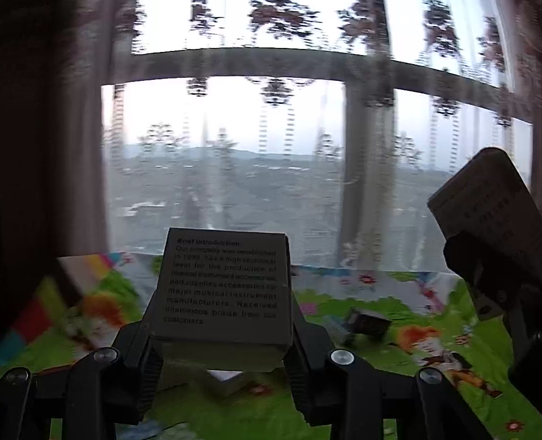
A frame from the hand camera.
From this vantage point, how far off is the surface at (295, 112)? Answer in cm. 69.1cm
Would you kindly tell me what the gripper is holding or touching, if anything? A small box with printed text
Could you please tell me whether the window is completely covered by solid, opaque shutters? No, light comes in through sheer patterned curtains.
Am I right that the grey cardboard box at pixel (225, 288) is closer to the camera than the surface at (73, 33), or not? yes
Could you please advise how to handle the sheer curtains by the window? Move them gently and avoid pulling or snagging the thin fabric.
Distance of the grey cardboard box at pixel (225, 288) relative to the surface at (284, 217)? Answer in cm. 67.0cm
